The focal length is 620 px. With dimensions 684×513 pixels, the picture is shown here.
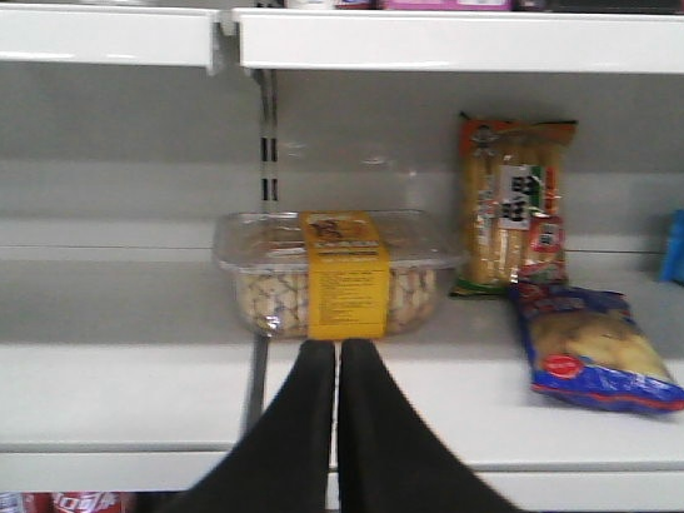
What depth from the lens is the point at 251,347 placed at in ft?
1.88

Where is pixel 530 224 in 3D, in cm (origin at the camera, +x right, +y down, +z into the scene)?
(20.5, -3.5, 67.3)

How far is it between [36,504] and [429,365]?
1.098ft

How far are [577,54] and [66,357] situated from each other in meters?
0.47

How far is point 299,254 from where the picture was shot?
552mm

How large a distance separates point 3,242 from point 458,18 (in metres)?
0.63

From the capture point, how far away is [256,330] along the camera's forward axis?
22.76 inches

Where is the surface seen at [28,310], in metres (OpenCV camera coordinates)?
(-0.317, 0.055, 0.629)

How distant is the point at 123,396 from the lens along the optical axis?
50.0 centimetres

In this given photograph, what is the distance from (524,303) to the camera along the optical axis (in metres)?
0.62

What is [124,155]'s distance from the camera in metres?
0.71

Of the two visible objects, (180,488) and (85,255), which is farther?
(85,255)

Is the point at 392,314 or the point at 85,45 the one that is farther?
the point at 392,314

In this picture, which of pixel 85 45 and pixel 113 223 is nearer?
pixel 85 45

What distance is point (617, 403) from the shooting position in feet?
1.57

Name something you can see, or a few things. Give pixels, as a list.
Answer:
- clear biscuit tray [333,275]

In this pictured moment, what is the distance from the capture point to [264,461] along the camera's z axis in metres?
0.08

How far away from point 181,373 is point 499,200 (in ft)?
1.22
